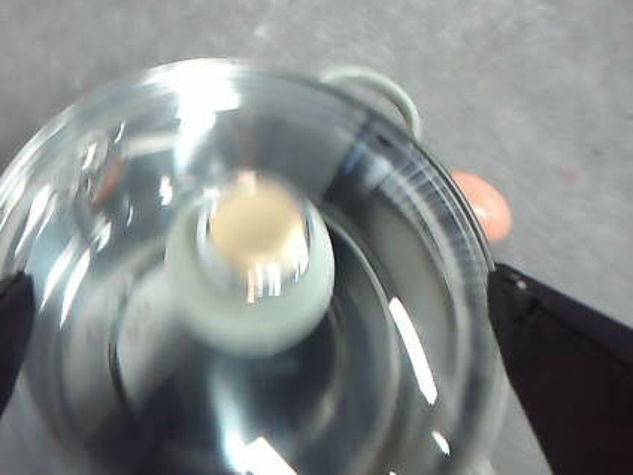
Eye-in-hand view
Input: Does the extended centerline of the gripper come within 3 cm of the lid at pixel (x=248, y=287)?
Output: no
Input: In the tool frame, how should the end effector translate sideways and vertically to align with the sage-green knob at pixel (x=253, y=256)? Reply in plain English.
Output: Shift 0.3 cm to the left and 5.5 cm down.
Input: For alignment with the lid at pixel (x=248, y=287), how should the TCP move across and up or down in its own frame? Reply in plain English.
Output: The sideways and vertical offset from the gripper's axis to the lid at pixel (x=248, y=287) is 0.5 cm to the left and 6.7 cm down.
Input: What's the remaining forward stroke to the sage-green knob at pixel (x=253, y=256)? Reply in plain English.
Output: 11.2 cm in the pointing direction.
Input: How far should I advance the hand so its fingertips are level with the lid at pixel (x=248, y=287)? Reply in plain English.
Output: 10.9 cm along the approach axis.
